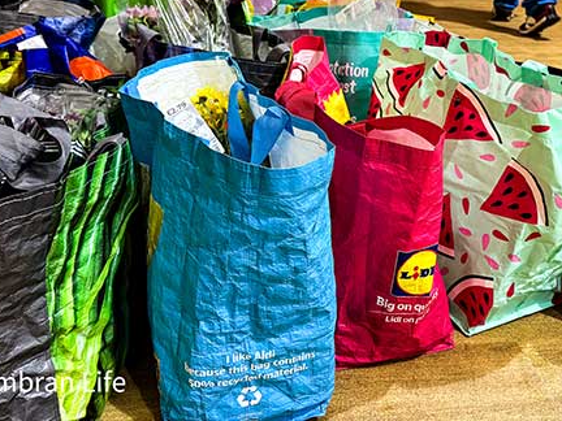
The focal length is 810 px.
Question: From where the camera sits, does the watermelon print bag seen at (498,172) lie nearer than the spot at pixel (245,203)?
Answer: nope

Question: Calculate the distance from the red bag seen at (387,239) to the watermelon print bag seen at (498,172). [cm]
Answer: About 24.4 cm apart.

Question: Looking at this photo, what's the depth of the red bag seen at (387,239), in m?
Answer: Close to 1.275 m.

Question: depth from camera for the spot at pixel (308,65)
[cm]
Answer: 148.4 cm or so.

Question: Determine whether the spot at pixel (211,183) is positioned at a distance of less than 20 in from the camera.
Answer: nope

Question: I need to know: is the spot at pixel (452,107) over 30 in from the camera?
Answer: yep

